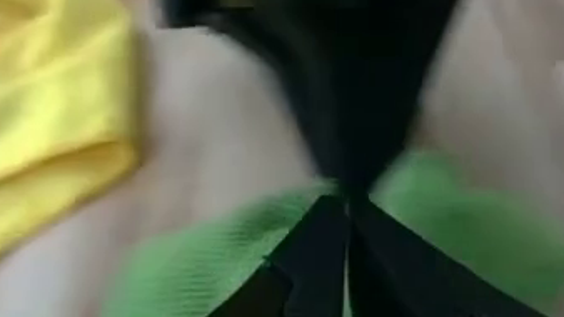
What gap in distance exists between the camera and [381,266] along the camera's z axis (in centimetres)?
7.6

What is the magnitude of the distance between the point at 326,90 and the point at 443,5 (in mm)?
37

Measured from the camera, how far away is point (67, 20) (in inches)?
11.48

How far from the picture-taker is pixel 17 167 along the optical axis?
23.9 centimetres

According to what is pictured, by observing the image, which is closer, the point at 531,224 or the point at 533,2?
the point at 531,224

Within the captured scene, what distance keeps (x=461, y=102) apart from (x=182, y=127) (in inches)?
4.59

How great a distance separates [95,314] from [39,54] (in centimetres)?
15.9

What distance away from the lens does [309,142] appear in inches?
6.29

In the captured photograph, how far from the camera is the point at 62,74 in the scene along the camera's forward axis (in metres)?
0.260

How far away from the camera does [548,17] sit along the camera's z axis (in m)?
0.188

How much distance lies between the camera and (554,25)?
0.185 m

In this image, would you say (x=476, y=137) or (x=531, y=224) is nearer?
(x=531, y=224)

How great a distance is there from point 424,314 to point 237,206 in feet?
0.449

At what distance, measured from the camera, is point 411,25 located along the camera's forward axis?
13.4cm

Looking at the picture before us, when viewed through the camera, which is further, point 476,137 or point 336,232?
point 476,137

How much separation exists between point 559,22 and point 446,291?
0.507ft

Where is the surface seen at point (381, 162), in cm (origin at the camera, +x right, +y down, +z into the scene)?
(2.8, 0.1, 15.1)

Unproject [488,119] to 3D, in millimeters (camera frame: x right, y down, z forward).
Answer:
(67, -13, 174)

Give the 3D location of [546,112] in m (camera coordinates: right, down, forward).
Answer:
(0.083, -0.014, 0.167)

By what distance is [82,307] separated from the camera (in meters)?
0.197

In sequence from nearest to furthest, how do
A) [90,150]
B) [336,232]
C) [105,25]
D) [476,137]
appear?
[336,232]
[476,137]
[90,150]
[105,25]

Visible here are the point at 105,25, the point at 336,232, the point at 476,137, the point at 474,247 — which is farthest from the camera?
the point at 105,25
